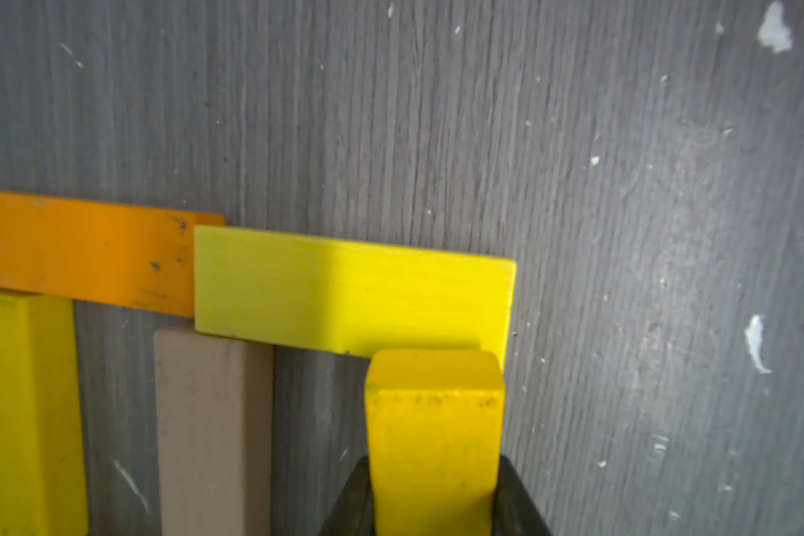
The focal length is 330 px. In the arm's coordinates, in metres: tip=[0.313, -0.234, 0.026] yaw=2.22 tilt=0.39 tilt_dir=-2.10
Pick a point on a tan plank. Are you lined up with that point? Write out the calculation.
Tan plank: pixel (212, 456)
Going straight down, the gripper lands at: (428, 477)
Error right in the image ≈ -0.065 m
Error up in the image ≈ 0.003 m
Image right, in the arm's axes = (cos(yaw), sin(yaw)) = (cos(2.22), sin(2.22)) = (-0.605, 0.797)
Image up, in the arm's axes = (-sin(yaw), cos(yaw)) = (-0.797, -0.605)
Move = error right * image right + error up * image up = -0.065 * (-0.605, 0.797) + 0.003 * (-0.797, -0.605) = (0.037, -0.054) m
New position = tip + move = (0.313, -0.234) + (0.037, -0.054) = (0.350, -0.288) m
Distance to move = sqrt(0.037^2 + (-0.054)^2) = 0.065 m
Lined up (within 0.02 m)? 0.065 >= 0.02, so no
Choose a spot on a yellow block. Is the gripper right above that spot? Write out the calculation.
Yellow block: pixel (433, 451)
Going straight down, the gripper lands at: (428, 477)
Error right in the image ≈ 0.004 m
Error up in the image ≈ 0.018 m
Image right, in the arm's axes = (cos(yaw), sin(yaw)) = (cos(2.22), sin(2.22)) = (-0.605, 0.797)
Image up, in the arm's axes = (-sin(yaw), cos(yaw)) = (-0.797, -0.605)
Move = error right * image right + error up * image up = 0.004 * (-0.605, 0.797) + 0.018 * (-0.797, -0.605) = (-0.017, -0.008) m
New position = tip + move = (0.313, -0.234) + (-0.017, -0.008) = (0.296, -0.242) m
Distance to move = sqrt((-0.017)^2 + (-0.008)^2) = 0.019 m
Lined up (within 0.02 m)? 0.019 < 0.02, so yes
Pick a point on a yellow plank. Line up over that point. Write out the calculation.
Yellow plank: pixel (355, 296)
Going straight down, the gripper lands at: (428, 477)
Error right in the image ≈ -0.018 m
Error up in the image ≈ 0.049 m
Image right, in the arm's axes = (cos(yaw), sin(yaw)) = (cos(2.22), sin(2.22)) = (-0.605, 0.797)
Image up, in the arm's axes = (-sin(yaw), cos(yaw)) = (-0.797, -0.605)
Move = error right * image right + error up * image up = -0.018 * (-0.605, 0.797) + 0.049 * (-0.797, -0.605) = (-0.028, -0.044) m
New position = tip + move = (0.313, -0.234) + (-0.028, -0.044) = (0.285, -0.278) m
Distance to move = sqrt((-0.028)^2 + (-0.044)^2) = 0.052 m
Lined up to begin with (within 0.02 m)? 0.052 >= 0.02, so no
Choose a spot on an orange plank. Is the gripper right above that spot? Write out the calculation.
Orange plank: pixel (64, 249)
Going straight down, the gripper lands at: (428, 477)
Error right in the image ≈ -0.109 m
Error up in the image ≈ 0.061 m
Image right, in the arm's axes = (cos(yaw), sin(yaw)) = (cos(2.22), sin(2.22)) = (-0.605, 0.797)
Image up, in the arm's axes = (-sin(yaw), cos(yaw)) = (-0.797, -0.605)
Move = error right * image right + error up * image up = -0.109 * (-0.605, 0.797) + 0.061 * (-0.797, -0.605) = (0.017, -0.124) m
New position = tip + move = (0.313, -0.234) + (0.017, -0.124) = (0.330, -0.358) m
Distance to move = sqrt(0.017^2 + (-0.124)^2) = 0.125 m
Lined up (within 0.02 m)? 0.125 >= 0.02, so no
